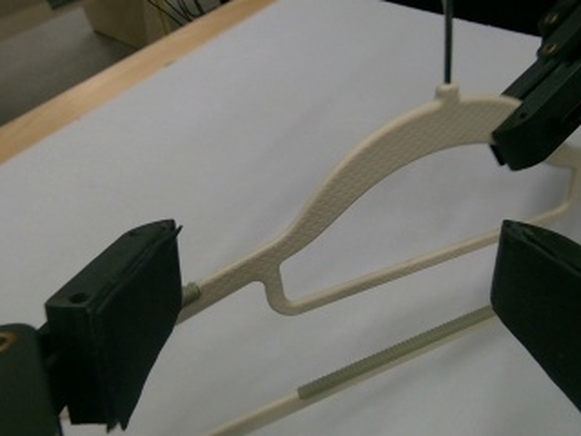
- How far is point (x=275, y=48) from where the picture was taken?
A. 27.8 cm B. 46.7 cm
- B.
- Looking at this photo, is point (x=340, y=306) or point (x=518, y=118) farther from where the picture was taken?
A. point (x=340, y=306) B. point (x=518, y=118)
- A.
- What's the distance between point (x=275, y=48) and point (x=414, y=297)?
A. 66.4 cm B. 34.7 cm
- B.
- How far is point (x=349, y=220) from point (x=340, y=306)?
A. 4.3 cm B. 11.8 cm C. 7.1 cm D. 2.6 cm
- C.
